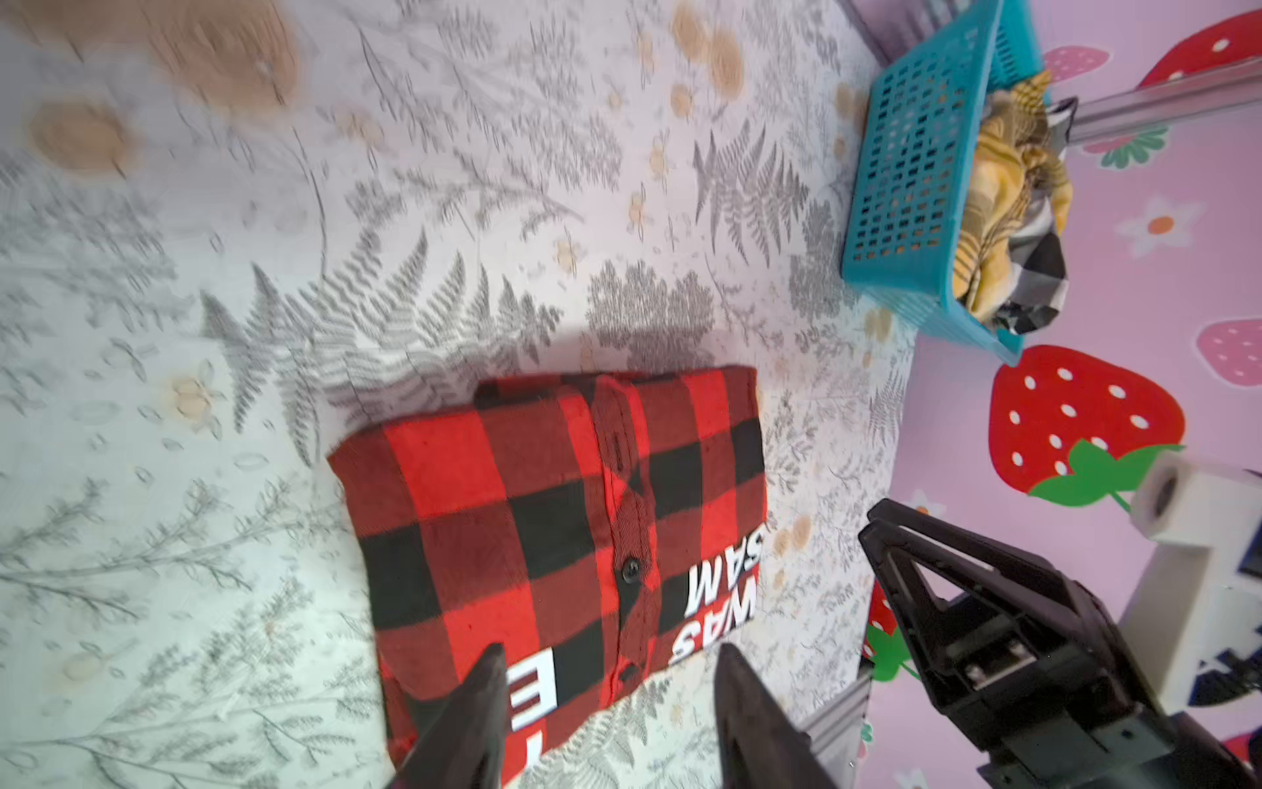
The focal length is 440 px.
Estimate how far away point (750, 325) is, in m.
0.370
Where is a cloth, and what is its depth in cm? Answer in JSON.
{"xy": [1019, 166], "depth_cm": 36.2}
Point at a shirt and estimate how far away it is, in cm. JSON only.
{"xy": [559, 513], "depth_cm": 21.6}
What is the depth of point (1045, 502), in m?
0.537
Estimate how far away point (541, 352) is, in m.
0.253
